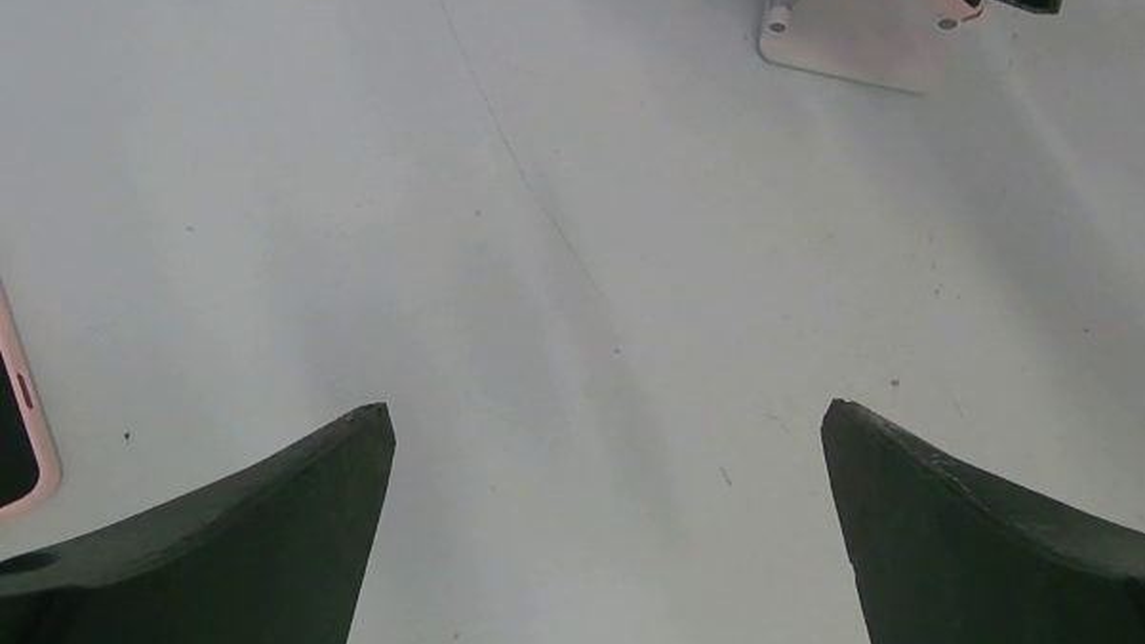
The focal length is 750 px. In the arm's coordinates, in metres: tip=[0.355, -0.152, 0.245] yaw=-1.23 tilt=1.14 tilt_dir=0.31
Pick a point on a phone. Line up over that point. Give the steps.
Phone: at (27, 448)
Going straight down, the gripper lands at: (589, 473)
Gap right in the picture ~ -0.271 m
Gap up in the picture ~ 0.011 m
Picture right, in the arm's axes = (cos(yaw), sin(yaw)) = (cos(-1.23), sin(-1.23)) = (0.334, -0.942)
Picture up, in the arm's axes = (-sin(yaw), cos(yaw)) = (0.942, 0.334)
Move = gap right * picture right + gap up * picture up = -0.271 * (0.334, -0.942) + 0.011 * (0.942, 0.334) = (-0.080, 0.259) m
Goal = tip + move = (0.355, -0.152) + (-0.080, 0.259) = (0.275, 0.107) m
Length of the move = sqrt((-0.080)**2 + 0.259**2) = 0.271 m
Lined up before the move (within 0.02 m)? 0.271 >= 0.02, so no
